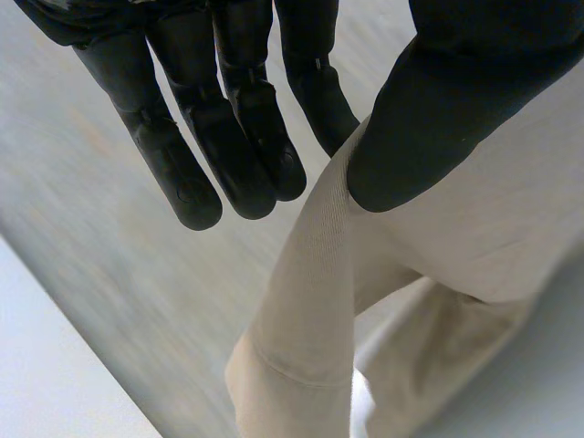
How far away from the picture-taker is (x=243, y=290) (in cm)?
61.6

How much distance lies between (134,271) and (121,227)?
0.079 metres

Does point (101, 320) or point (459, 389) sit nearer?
point (459, 389)

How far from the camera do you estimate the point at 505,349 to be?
40.3 cm

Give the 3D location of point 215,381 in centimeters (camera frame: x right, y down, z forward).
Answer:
(-13.0, 27.0, 60.1)

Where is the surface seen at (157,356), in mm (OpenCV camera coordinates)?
(-228, 227, 601)

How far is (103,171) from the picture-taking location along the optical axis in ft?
2.043

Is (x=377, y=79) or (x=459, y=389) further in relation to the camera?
(x=377, y=79)

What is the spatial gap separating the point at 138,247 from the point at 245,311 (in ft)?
0.707

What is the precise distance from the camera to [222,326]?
0.609 m

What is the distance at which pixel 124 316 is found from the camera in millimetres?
605

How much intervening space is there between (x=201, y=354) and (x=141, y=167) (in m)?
0.339

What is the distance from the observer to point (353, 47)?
0.662m

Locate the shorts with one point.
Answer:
[310,329]

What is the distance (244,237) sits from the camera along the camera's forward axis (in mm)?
623

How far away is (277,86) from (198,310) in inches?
16.60

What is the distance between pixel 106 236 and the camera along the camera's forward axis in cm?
61.5
